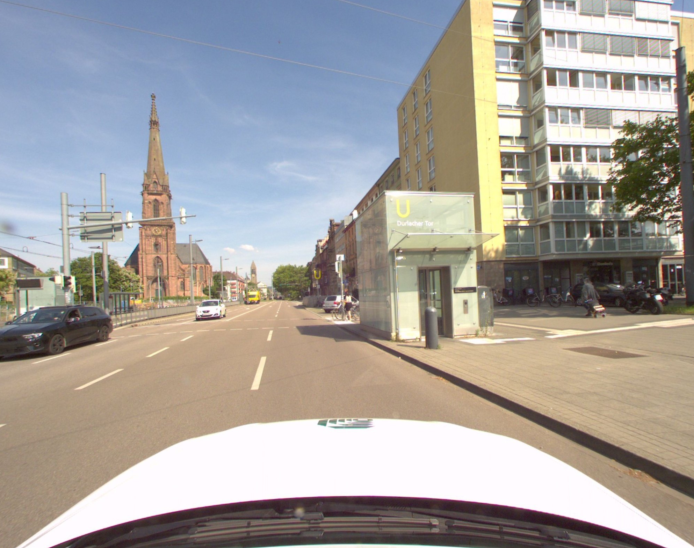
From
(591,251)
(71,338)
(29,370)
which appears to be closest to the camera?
(29,370)

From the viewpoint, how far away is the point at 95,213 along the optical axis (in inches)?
675

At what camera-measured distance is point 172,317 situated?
30436 mm

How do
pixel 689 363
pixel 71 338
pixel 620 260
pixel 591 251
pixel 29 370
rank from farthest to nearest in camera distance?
pixel 620 260, pixel 591 251, pixel 71 338, pixel 29 370, pixel 689 363

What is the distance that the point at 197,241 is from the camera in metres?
39.5

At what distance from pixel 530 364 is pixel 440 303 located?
4.49 meters

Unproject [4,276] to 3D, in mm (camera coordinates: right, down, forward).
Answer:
(-73726, 576, 71671)

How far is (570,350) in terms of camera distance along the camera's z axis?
7.50 metres

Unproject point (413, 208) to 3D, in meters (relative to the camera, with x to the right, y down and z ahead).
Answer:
(1.93, -1.86, 9.99)

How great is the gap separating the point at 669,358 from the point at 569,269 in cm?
2267

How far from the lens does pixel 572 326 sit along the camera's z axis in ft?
36.8

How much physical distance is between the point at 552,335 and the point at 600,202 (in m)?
20.8

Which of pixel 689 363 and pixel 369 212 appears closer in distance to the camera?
pixel 689 363

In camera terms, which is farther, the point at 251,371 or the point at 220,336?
the point at 220,336

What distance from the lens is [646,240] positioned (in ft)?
84.0

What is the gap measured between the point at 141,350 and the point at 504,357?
9963 millimetres

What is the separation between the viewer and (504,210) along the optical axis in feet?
82.2

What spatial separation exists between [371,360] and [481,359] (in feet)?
7.36

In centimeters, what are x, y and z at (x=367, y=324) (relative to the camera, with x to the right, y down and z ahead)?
(71, 180, 1210)

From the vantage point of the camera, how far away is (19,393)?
18.3 ft

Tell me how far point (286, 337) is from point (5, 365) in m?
7.59

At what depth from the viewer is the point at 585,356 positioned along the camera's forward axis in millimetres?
6744

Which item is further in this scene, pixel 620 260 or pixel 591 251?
pixel 620 260
